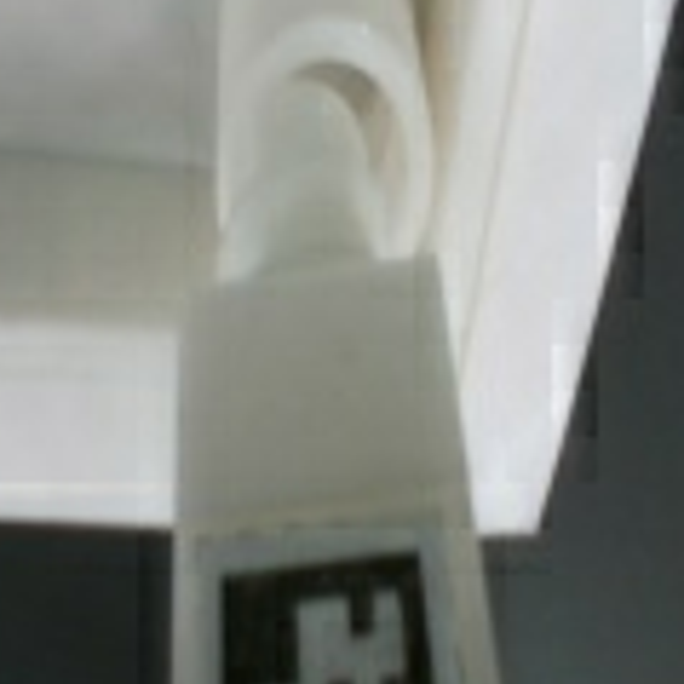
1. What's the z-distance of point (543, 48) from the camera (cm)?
Maybe 13.1 cm.
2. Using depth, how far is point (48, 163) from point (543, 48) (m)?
Around 0.087 m, point to point.
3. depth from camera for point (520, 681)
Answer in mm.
Its depth is about 239 mm.
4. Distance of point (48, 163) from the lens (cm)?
I'd estimate 16.0 cm.
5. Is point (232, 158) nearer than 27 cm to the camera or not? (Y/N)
Y
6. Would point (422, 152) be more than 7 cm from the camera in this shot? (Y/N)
Y
